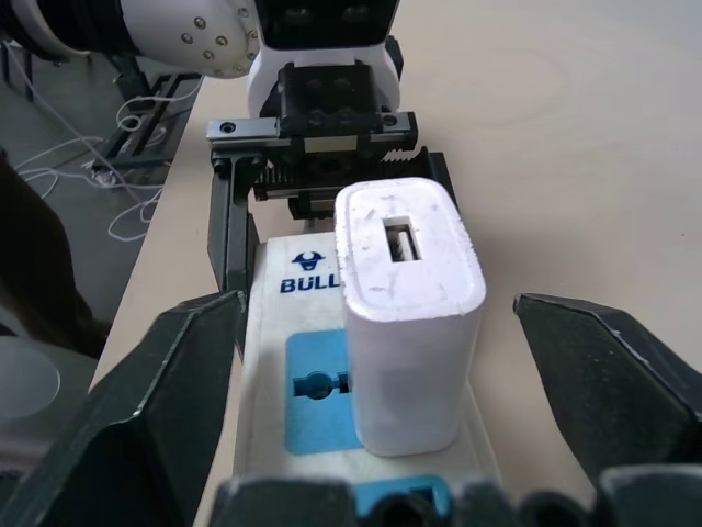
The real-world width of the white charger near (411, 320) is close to 2.6 centimeters.
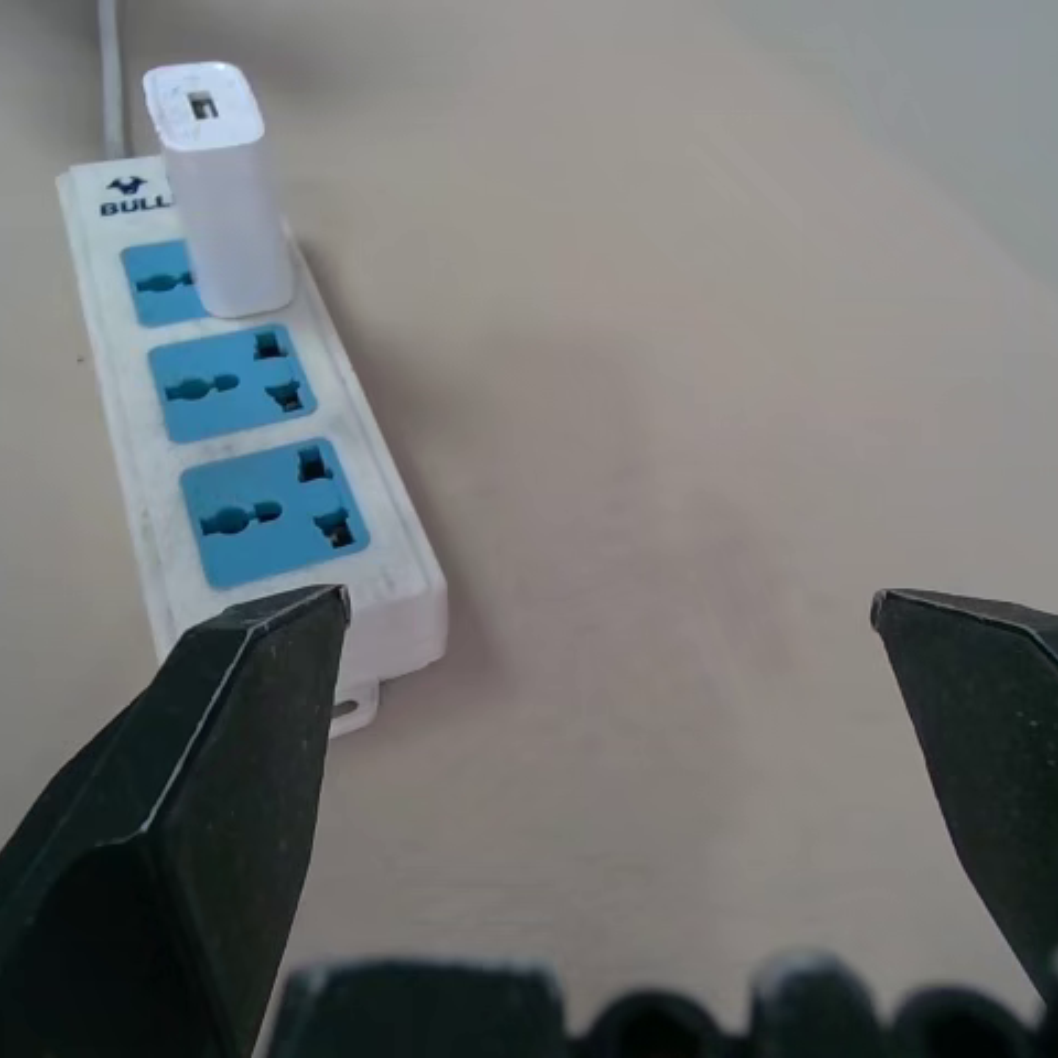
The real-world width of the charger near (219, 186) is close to 2.3 centimeters.
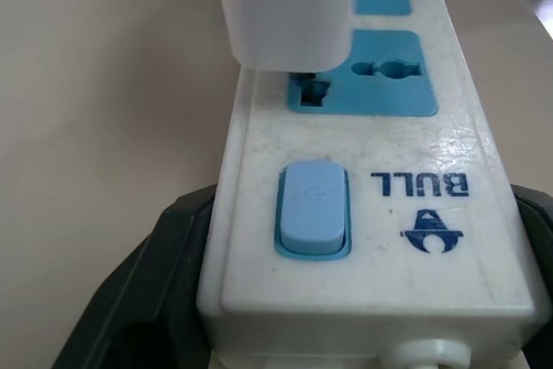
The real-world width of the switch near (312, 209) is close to 1.2 centimeters.
